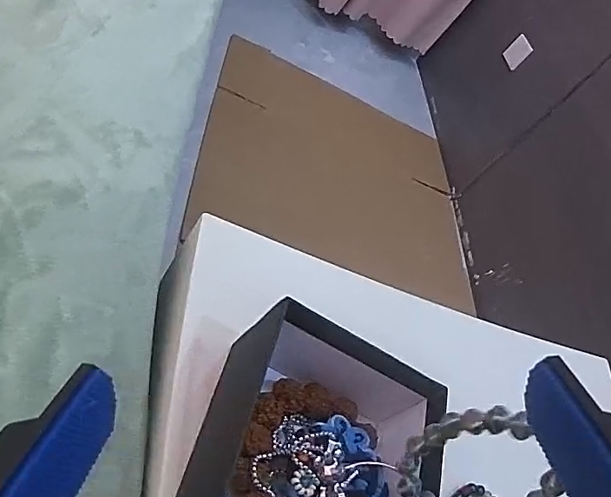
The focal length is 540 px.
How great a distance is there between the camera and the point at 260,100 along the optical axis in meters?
1.22

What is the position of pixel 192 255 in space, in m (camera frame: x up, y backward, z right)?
(-0.005, -0.317, -0.068)

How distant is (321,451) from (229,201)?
2.596ft

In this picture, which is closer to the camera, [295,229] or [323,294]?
[323,294]

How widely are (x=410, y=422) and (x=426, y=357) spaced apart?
3.90 inches

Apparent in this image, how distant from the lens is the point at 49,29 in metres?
0.35

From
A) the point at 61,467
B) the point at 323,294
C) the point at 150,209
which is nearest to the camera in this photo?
the point at 61,467

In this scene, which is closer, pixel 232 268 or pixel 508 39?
pixel 232 268

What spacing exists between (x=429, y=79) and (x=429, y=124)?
219 millimetres

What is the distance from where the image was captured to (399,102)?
1.59 meters

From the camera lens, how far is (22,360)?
224 millimetres

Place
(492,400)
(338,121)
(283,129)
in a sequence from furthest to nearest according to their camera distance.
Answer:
(338,121) > (283,129) > (492,400)

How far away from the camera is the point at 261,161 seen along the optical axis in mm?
1110

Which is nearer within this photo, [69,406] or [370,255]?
[69,406]

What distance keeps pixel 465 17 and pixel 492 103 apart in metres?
0.45

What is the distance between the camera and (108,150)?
322 mm

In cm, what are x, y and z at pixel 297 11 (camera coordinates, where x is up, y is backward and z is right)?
(75.3, -158.8, -3.0)

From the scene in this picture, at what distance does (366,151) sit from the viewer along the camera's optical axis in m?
1.34

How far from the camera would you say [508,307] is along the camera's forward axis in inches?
44.24

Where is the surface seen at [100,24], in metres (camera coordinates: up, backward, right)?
(0.178, -0.382, -0.168)

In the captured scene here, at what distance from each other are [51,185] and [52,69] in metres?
0.11

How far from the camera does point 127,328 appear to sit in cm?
27.1

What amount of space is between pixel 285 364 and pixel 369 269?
32.49 inches
